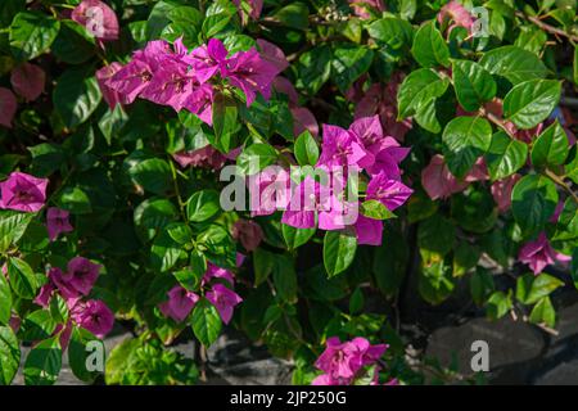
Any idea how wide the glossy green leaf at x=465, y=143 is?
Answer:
0.04 metres
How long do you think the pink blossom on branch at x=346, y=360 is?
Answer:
0.10 metres
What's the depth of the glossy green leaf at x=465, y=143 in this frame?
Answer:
1.09 metres
